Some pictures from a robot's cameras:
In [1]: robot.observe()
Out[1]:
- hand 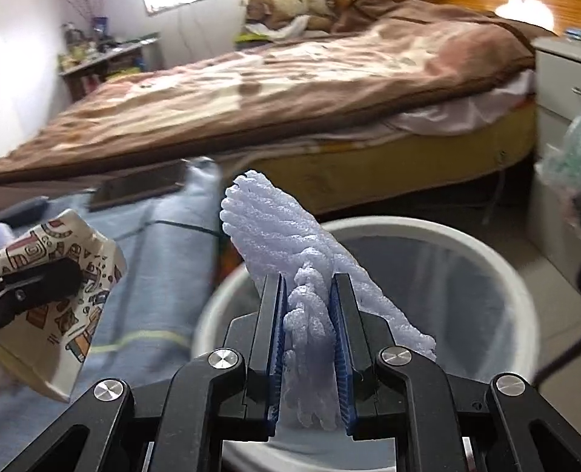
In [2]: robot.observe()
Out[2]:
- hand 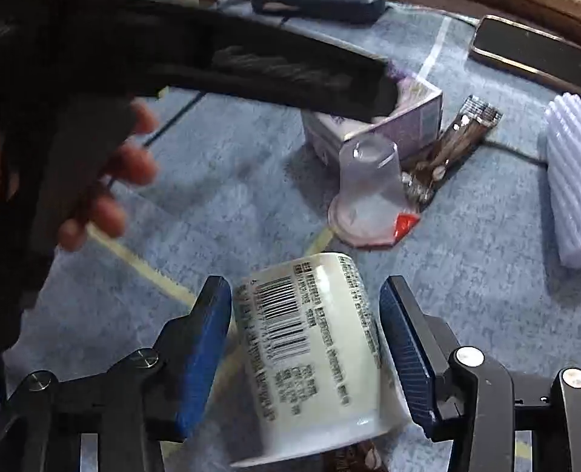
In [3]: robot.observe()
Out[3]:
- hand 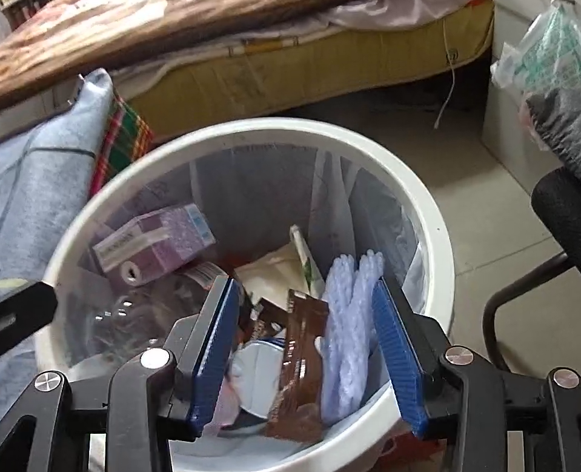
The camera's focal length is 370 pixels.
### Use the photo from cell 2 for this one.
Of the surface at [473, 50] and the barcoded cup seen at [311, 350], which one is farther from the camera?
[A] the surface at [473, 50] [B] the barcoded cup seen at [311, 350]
[A] the surface at [473, 50]

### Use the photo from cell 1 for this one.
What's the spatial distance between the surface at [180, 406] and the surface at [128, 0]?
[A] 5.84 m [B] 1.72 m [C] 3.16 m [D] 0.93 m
[C] 3.16 m

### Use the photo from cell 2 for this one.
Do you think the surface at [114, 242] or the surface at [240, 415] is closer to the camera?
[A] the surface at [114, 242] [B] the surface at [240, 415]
[B] the surface at [240, 415]

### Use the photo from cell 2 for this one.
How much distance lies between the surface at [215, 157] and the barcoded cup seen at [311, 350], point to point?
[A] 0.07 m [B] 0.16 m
[B] 0.16 m

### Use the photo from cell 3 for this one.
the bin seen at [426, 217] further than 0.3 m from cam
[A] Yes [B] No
[B] No

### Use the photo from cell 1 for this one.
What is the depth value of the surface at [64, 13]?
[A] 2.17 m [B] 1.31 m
[A] 2.17 m

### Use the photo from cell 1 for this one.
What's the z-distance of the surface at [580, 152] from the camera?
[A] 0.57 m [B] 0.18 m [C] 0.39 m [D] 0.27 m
[A] 0.57 m

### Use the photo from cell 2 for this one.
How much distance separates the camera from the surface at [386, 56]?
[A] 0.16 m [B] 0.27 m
[B] 0.27 m

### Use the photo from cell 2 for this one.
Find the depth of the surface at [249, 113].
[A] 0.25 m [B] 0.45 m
[A] 0.25 m

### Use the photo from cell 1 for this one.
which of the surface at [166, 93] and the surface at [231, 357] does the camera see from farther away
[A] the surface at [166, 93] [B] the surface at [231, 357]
[A] the surface at [166, 93]

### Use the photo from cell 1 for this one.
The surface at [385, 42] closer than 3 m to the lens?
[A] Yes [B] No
[A] Yes

